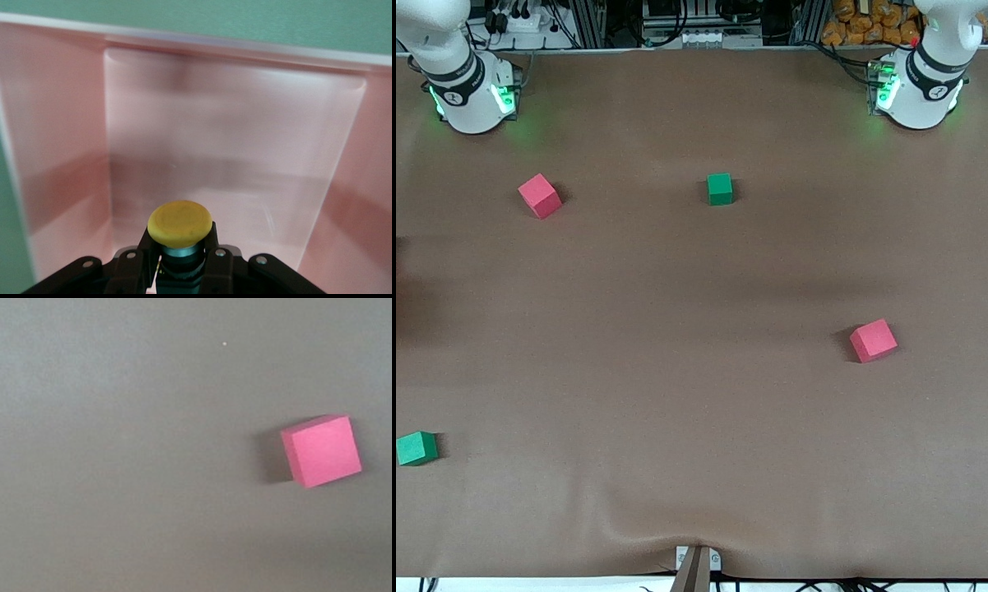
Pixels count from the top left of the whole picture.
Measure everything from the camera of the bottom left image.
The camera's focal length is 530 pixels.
what is distance of the spot at pixel [151, 439] to the camera
Answer in a sentence.
The camera depth at the spot at pixel [151, 439] is 59.4 cm.

What's the depth to the spot at pixel [240, 585]? Tell me briefly.
The depth of the spot at pixel [240, 585] is 60.9 cm.

Compute the depth of the spot at pixel [133, 455] in camera coordinates. Answer in a sentence.
The distance between the lens and the spot at pixel [133, 455] is 59.5 cm.

How far are the spot at pixel [289, 573] and the spot at pixel [133, 455] from each other? Answer in a sentence.
distance from the spot at pixel [289, 573] to the spot at pixel [133, 455] is roughly 22.7 cm

Could you estimate how far the spot at pixel [14, 501] is from the camera? Answer in a sentence.
As far as I can tell, the spot at pixel [14, 501] is 59.5 cm from the camera.

Guess how far the spot at pixel [289, 573] is from the lens. Answer in a sentence.
The distance between the lens and the spot at pixel [289, 573] is 60.9 cm.

